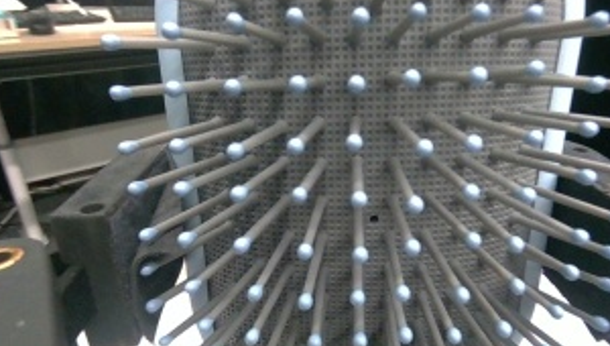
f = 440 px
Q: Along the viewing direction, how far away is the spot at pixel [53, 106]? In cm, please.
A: About 170.7 cm from the camera.
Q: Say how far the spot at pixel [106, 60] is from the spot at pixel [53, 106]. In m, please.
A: Approximately 0.864 m.
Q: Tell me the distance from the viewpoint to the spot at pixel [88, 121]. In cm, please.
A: Roughly 180.8 cm.
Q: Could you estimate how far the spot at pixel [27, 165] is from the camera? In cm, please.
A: Roughly 151.0 cm from the viewpoint.
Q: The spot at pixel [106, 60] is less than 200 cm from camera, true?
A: yes
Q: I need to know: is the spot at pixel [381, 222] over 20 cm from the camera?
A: no
